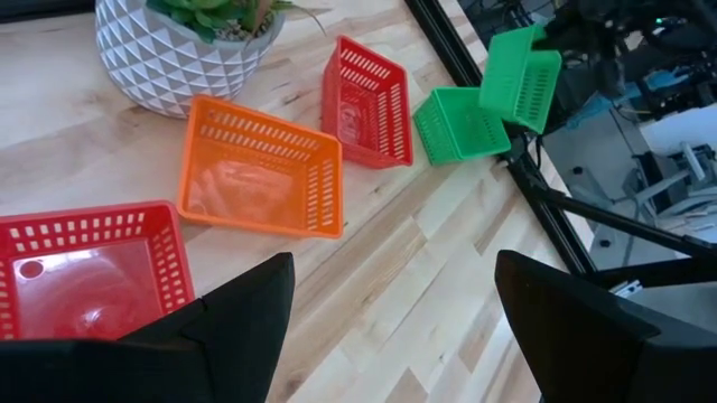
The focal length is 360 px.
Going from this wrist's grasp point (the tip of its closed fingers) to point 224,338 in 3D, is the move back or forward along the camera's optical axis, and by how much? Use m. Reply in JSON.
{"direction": "back", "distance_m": 0.045}

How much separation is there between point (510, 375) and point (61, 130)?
24.62 inches

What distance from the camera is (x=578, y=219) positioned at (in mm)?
849

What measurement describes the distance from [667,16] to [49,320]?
2.050 feet

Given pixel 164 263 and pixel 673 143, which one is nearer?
pixel 164 263

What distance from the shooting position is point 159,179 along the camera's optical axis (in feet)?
1.086

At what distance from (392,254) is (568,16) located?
37.0cm

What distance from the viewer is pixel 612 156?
339.2 cm

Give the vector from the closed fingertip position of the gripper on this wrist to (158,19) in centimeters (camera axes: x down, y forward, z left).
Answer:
(-14.4, 13.2, 14.7)

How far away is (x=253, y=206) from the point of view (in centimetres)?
38.0

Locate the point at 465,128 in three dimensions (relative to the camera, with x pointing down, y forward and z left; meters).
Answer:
(-0.140, 0.655, -0.187)

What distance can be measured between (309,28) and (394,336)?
0.427 m

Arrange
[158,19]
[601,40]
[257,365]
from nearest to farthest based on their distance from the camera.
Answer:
1. [257,365]
2. [158,19]
3. [601,40]

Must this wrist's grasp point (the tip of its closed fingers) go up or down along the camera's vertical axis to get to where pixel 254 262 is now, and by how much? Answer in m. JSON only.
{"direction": "down", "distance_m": 0.038}

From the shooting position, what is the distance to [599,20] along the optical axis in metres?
0.405

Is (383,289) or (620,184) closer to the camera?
(383,289)

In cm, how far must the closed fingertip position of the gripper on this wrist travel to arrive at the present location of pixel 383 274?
35.4

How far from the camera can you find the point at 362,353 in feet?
1.334

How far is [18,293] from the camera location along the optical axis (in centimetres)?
25.2

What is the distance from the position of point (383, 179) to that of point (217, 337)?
45.1cm

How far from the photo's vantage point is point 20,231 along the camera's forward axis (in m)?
0.232

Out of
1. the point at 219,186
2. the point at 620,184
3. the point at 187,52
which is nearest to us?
the point at 187,52

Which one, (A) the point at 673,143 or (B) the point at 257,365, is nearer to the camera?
(B) the point at 257,365

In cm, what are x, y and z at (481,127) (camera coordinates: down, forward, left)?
(-14.3, 65.8, -21.7)

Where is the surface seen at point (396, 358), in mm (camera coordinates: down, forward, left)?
(183, 431, -41)

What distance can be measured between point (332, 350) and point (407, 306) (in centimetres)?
12.3

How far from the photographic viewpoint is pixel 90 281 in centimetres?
27.8
